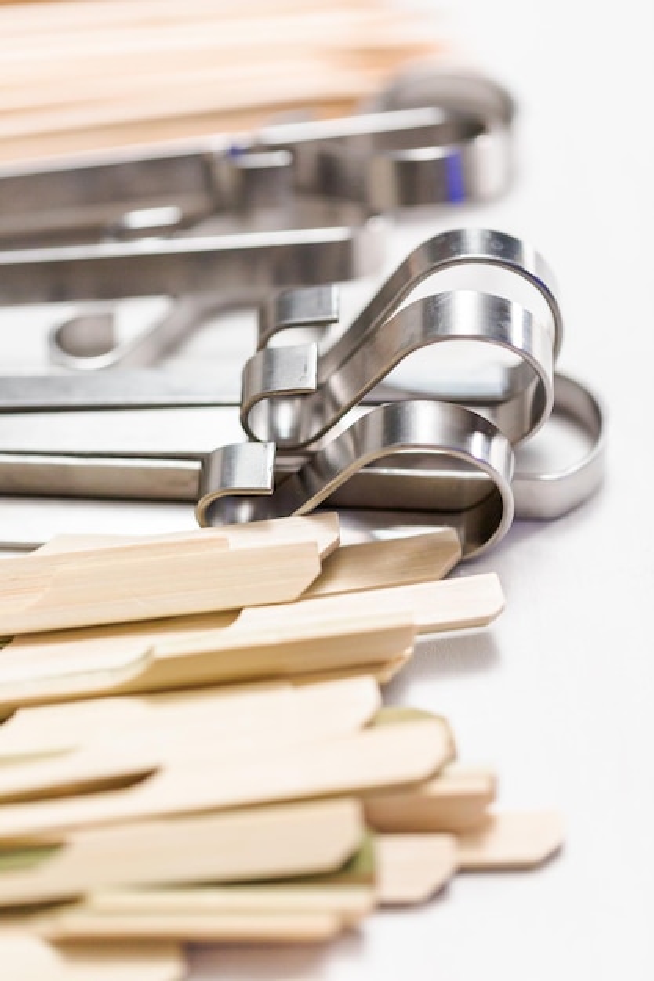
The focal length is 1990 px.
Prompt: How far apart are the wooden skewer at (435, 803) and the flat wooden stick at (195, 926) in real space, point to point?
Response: About 4.1 centimetres apart.

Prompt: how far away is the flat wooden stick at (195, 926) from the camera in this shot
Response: Depth: 29.2 centimetres.

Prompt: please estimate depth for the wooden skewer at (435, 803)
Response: I'd say 30.3 centimetres.

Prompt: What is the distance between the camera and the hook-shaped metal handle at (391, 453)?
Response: Roughly 33.2 centimetres.

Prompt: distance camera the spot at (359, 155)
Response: The depth is 44.3 centimetres.

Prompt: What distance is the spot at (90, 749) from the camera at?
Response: I'd estimate 30.8 centimetres.

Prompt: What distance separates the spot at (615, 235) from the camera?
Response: It's 44.2 centimetres away.

